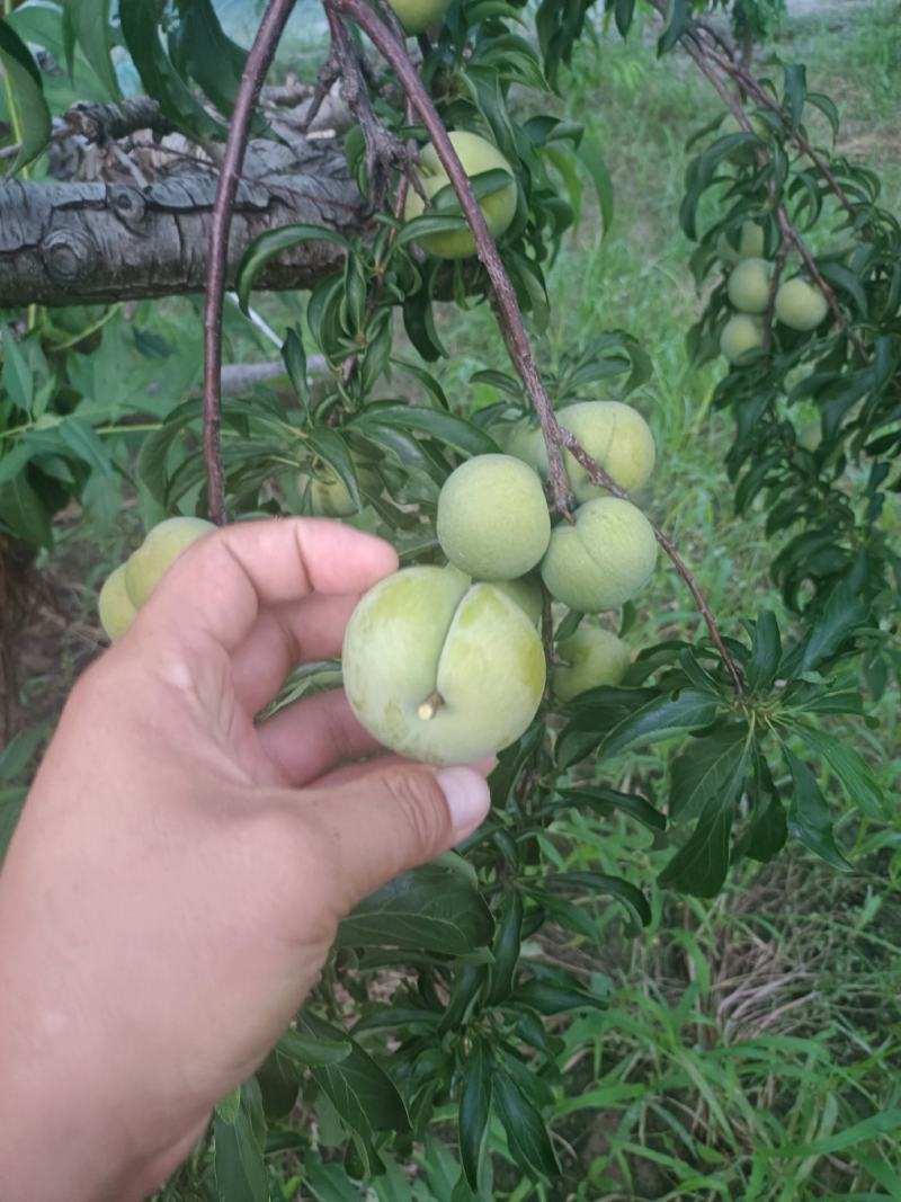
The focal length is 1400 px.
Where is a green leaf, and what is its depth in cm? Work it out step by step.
Pixel: (712, 824)
Edge pixels: (690, 893), (746, 739)
Apparent size = √((746 - 690)² + (893 - 739)²) = 164 px
Real size ≈ 5.0 cm
Depth = focal length · real size / apparent size = 1400 · 5.0 / 164 = 42.7 cm
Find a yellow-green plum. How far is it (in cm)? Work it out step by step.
Pixel: (442, 665)
Edge pixels: (353, 614), (529, 718)
Apparent size = √((529 - 353)² + (718 - 614)²) = 204 px
Real size ≈ 5.3 cm
Depth = focal length · real size / apparent size = 1400 · 5.3 / 204 = 36.4 cm
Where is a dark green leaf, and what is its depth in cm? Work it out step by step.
Pixel: (420, 915)
Edge pixels: (340, 925), (488, 910)
Apparent size = √((488 - 340)² + (925 - 910)²) = 149 px
Real size ≈ 4.5 cm
Depth = focal length · real size / apparent size = 1400 · 4.5 / 149 = 42.3 cm
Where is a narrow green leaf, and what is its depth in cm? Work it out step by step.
Pixel: (474, 1110)
Edge pixels: (471, 1187), (480, 1039)
Apparent size = √((480 - 471)² + (1187 - 1039)²) = 148 px
Real size ≈ 4.9 cm
Depth = focal length · real size / apparent size = 1400 · 4.9 / 148 = 46.4 cm
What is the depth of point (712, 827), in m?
0.431
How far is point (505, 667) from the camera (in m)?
0.357
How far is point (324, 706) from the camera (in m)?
0.438
